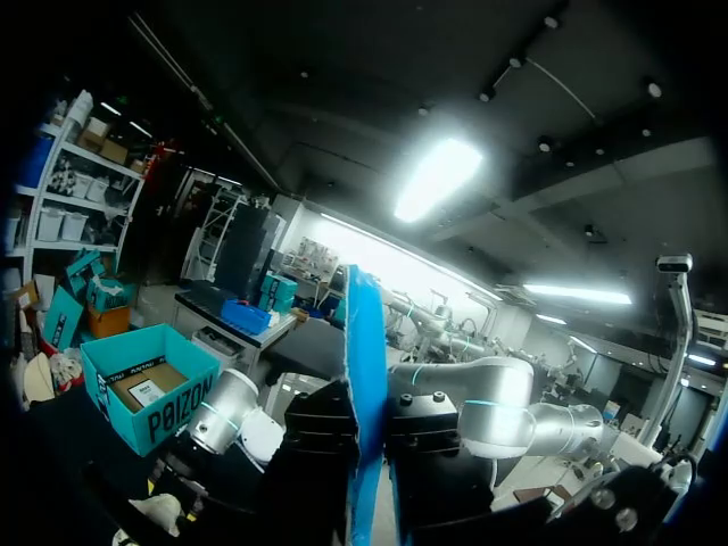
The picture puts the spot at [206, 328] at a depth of 1.4 m.
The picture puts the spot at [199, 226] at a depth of 3.0 m.
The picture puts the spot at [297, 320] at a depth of 2.1 m.
